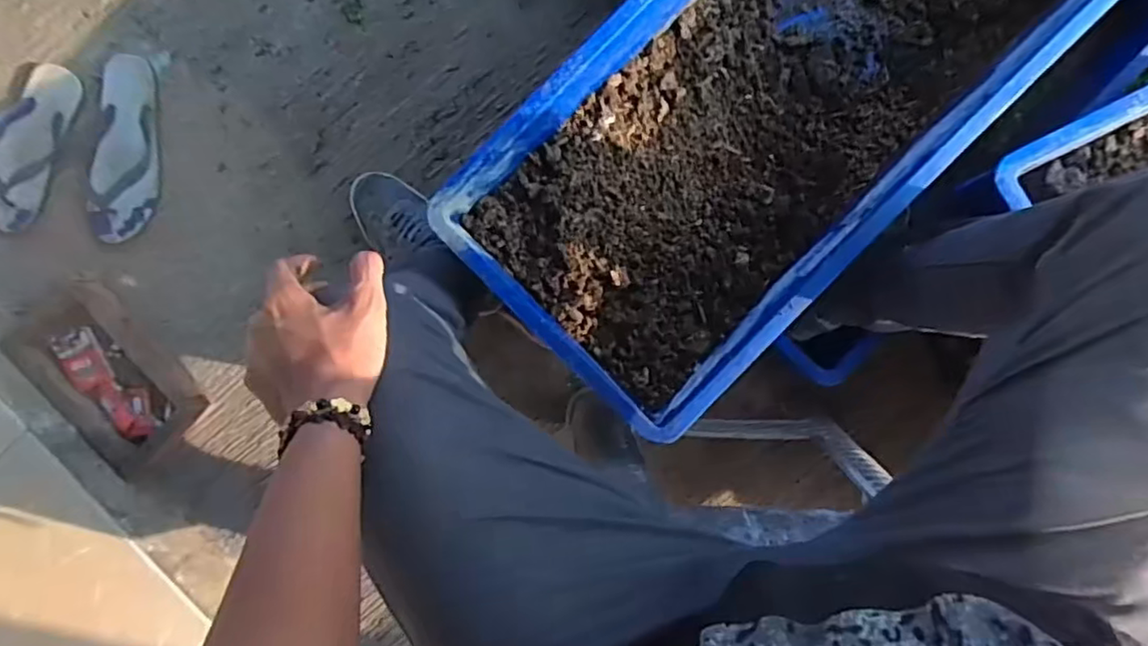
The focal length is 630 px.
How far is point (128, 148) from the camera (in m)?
0.91
